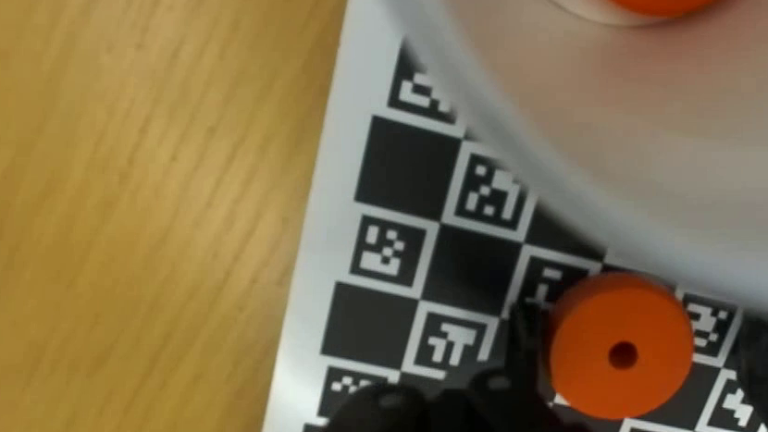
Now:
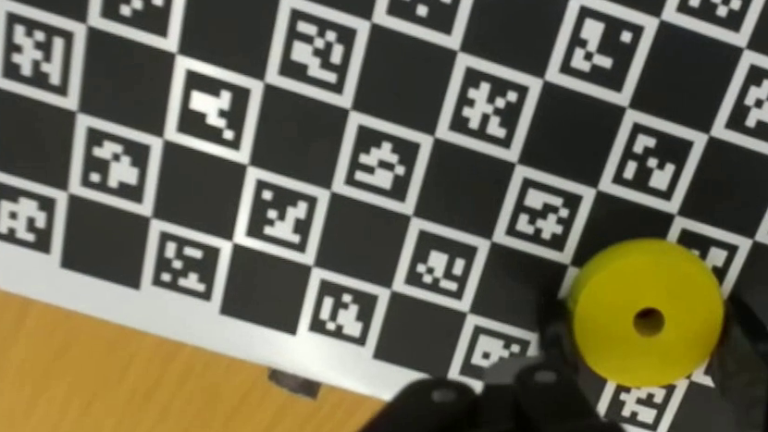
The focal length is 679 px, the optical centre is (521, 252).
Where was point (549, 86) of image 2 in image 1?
out of view
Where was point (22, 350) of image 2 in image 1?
out of view
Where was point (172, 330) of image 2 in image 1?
out of view
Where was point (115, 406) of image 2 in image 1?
out of view
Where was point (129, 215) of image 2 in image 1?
out of view
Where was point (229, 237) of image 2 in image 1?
out of view
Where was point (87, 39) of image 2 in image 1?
out of view
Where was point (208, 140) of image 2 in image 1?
out of view
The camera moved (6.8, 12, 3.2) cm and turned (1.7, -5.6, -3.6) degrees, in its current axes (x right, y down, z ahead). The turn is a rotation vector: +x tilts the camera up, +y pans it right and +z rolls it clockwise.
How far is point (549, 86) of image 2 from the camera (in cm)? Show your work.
Match in image 1: out of view, so can't triangulate
Depth by eye ≈ 15.2 cm
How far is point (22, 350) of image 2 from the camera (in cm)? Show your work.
Match in image 1: out of view, so can't triangulate
Depth by eye ≈ 20.2 cm
